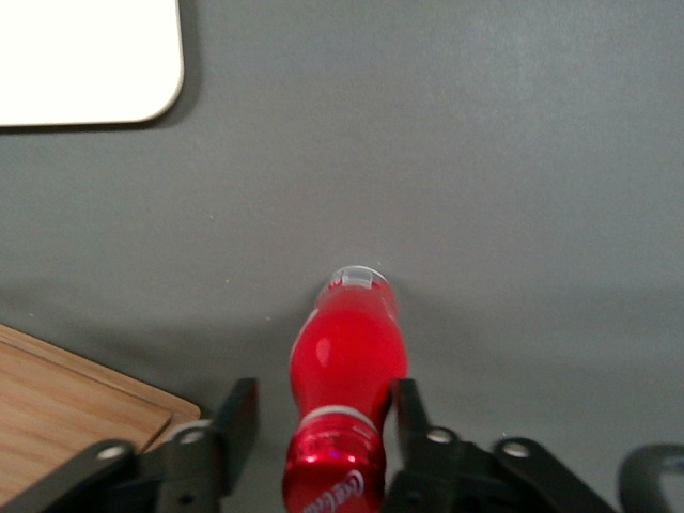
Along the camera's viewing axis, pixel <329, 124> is two hundred seventy millimetres out.
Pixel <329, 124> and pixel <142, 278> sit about one hundred sixty-eight millimetres from each other.
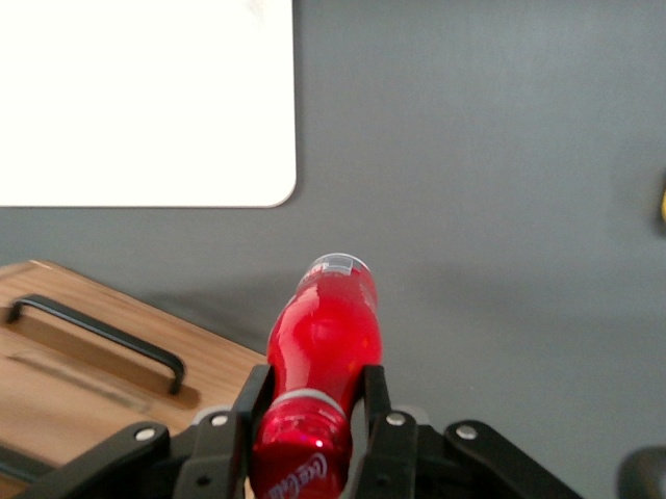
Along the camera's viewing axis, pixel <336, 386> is one hundred thirty-five millimetres out.
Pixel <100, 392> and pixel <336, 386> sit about three hundred six millimetres from each other.
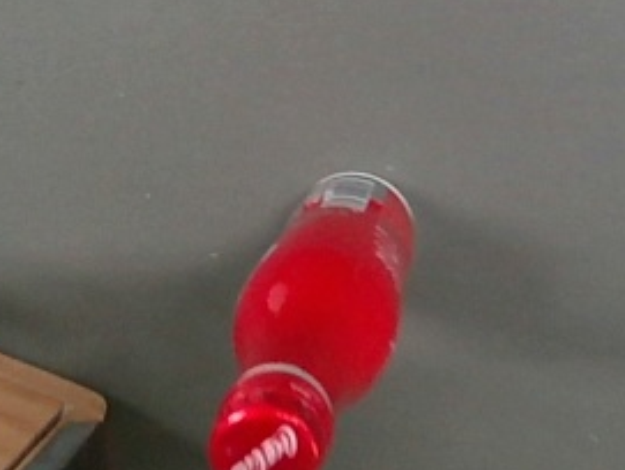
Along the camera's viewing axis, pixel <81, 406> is three hundred eighty-four millimetres out.
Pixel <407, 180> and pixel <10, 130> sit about one hundred seventy-three millimetres from each other.
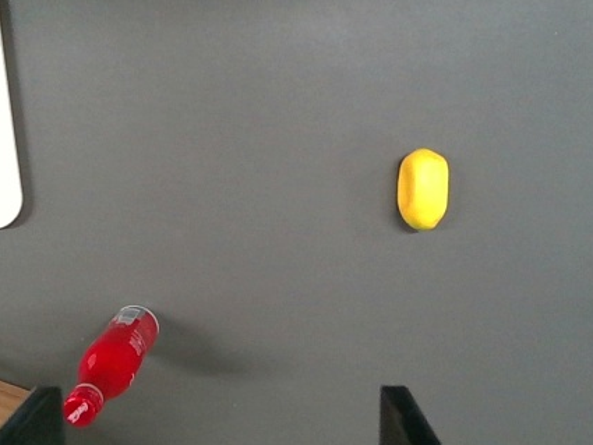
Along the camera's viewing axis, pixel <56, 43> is five hundred forty-one millimetres out.
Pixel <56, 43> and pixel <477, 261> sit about five hundred thirteen millimetres from each other.
